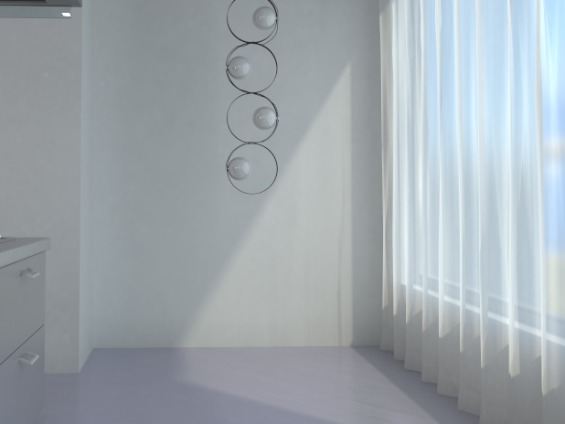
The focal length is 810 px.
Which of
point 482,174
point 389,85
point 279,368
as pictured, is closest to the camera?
point 482,174

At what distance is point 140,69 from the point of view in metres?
5.97

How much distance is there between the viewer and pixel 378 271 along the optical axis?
6213 mm

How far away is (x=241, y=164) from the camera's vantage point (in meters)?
5.34

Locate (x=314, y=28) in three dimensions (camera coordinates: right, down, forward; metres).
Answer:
(0.25, -1.39, 6.13)

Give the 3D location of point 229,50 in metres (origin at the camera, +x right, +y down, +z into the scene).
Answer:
(-0.40, -1.22, 6.05)

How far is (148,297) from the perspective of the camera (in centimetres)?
600

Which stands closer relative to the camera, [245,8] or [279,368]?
[279,368]

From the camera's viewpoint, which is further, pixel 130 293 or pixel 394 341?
pixel 130 293

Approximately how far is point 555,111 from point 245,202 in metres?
3.12

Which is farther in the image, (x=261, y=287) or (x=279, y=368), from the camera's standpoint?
(x=261, y=287)

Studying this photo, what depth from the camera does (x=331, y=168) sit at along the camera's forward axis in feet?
20.2

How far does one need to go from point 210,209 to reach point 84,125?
124 cm

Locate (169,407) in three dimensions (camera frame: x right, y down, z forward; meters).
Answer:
(-0.60, 1.03, 4.32)

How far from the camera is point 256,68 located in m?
6.08

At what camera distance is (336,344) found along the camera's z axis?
618 cm

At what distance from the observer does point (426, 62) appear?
4.88m

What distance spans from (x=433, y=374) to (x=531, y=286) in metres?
1.47

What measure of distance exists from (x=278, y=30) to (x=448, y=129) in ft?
6.62

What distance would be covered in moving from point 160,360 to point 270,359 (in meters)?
0.75

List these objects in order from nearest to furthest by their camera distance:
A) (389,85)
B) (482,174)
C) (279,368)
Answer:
(482,174), (279,368), (389,85)

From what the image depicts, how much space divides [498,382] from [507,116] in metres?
1.24

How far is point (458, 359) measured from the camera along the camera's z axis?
4.56 m
